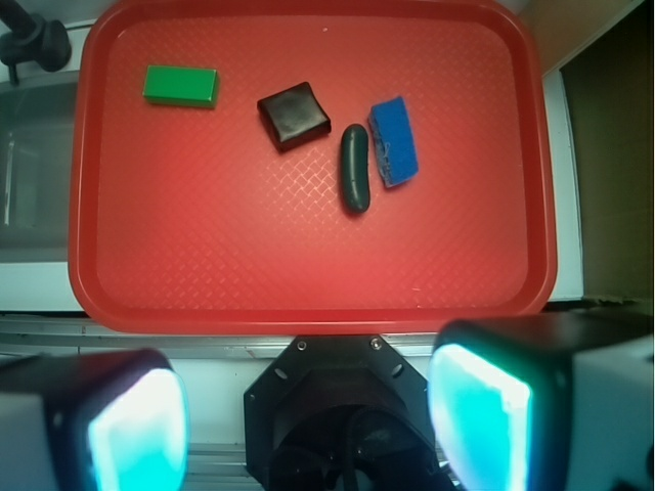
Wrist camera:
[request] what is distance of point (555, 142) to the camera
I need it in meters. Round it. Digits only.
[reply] 0.31
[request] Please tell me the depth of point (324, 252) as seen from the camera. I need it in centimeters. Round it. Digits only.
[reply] 30
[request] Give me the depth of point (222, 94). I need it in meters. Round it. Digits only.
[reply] 0.30
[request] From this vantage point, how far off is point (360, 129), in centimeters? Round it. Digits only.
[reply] 28
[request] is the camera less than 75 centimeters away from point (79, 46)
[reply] yes
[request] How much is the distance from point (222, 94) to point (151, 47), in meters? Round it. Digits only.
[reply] 0.08
